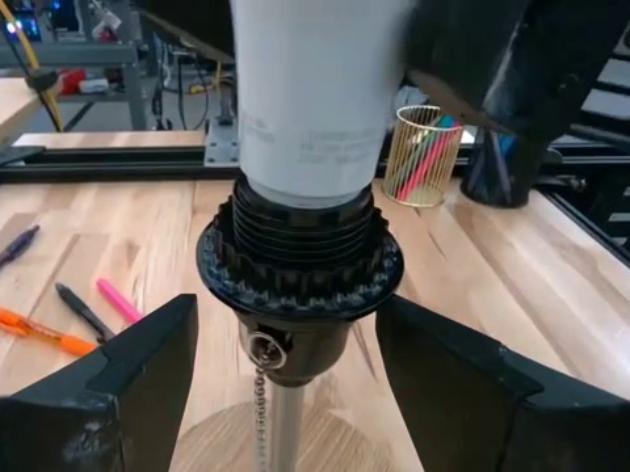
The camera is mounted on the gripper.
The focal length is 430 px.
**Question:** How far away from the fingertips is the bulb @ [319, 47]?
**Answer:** Distance is 0.065 m.

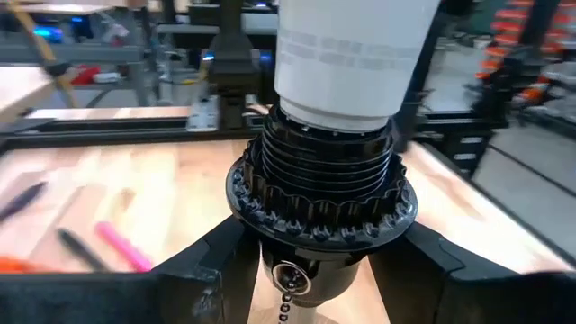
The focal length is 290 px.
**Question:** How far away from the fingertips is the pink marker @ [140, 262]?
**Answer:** Distance is 0.249 m.

